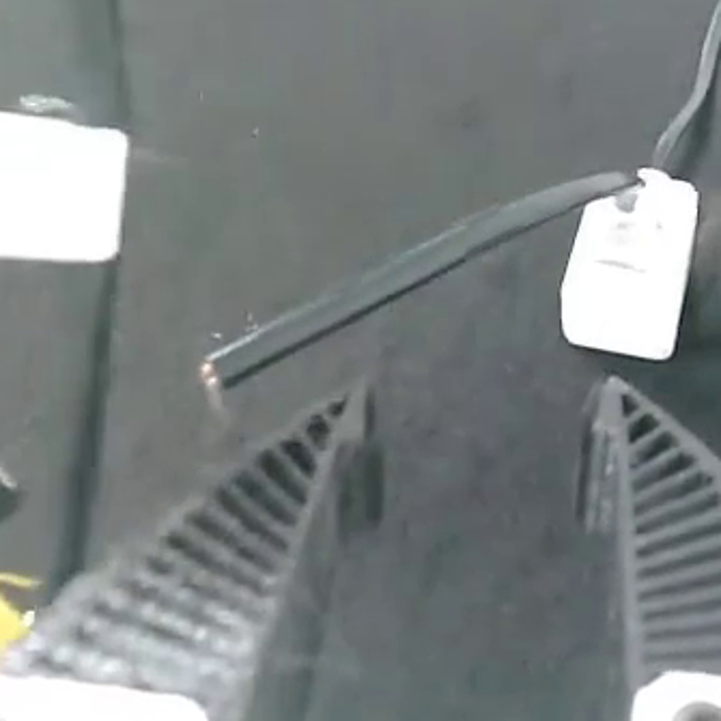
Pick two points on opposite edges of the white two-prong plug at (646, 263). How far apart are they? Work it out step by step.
Actual size ≈ 2.9 cm
Edges: (574, 251), (686, 271)
Size in pixels = √((686 − 574)² + (271 − 251)²) = 114 px
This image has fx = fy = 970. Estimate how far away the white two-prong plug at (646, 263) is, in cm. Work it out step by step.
Depth = focal length × actual size ÷ size in pixels = 970 × 2.9 ÷ 114 = 24.7 cm
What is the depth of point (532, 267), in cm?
27.0
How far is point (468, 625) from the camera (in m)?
0.208
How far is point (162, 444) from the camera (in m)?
0.249
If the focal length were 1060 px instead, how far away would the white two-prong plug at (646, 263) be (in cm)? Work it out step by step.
Depth = focal length × actual size ÷ size in pixels = 1060 × 2.9 ÷ 114 = 27.0 cm
